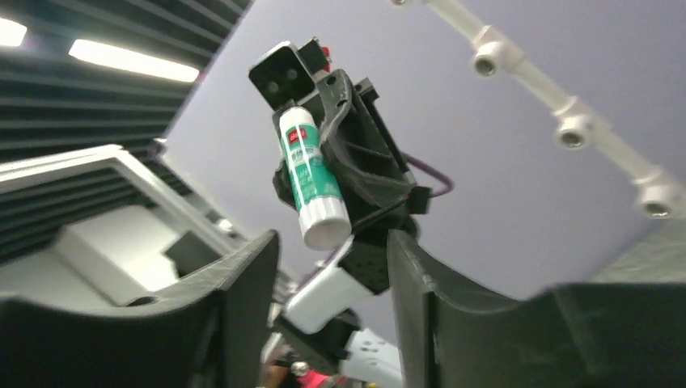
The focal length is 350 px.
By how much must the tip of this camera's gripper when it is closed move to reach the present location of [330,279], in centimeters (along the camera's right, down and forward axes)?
(-1.6, 8.2, 25.7)

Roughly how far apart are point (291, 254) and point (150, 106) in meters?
3.673

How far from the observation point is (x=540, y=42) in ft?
1.970

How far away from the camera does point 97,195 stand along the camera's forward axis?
388.2 centimetres

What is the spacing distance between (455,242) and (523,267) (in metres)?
0.146

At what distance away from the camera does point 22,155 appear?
303.7 centimetres

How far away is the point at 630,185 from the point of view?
63.4 centimetres

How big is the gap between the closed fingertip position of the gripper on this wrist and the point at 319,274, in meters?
0.292

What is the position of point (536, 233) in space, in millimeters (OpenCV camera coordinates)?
(369, 80, 686)

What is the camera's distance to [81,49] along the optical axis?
8.875ft

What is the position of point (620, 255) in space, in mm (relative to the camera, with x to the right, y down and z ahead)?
(511, 118, 656)

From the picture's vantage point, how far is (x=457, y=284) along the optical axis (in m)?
0.083

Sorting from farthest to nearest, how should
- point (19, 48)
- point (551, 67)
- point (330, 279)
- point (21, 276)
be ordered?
point (21, 276) > point (19, 48) > point (551, 67) > point (330, 279)

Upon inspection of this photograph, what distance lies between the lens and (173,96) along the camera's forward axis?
3.851m

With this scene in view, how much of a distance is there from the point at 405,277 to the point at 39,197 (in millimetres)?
4432

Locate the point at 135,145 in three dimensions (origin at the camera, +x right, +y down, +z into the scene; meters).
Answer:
(-2.398, -0.522, 3.906)

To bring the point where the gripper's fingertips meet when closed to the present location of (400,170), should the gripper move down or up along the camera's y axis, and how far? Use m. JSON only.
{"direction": "up", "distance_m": 0.032}

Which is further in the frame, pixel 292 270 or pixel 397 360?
pixel 292 270

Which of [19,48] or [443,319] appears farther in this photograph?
[19,48]

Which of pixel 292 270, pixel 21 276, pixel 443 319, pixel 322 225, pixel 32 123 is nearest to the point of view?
pixel 443 319

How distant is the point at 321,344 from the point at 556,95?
0.471 metres

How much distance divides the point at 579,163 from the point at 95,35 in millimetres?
3389

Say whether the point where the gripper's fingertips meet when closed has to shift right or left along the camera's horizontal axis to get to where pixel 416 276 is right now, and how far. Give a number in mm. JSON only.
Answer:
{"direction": "right", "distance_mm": 23}

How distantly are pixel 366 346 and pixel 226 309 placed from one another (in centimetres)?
47.5

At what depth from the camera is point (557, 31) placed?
0.592 metres

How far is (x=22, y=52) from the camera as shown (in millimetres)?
2436

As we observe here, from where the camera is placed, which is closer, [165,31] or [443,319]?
[443,319]
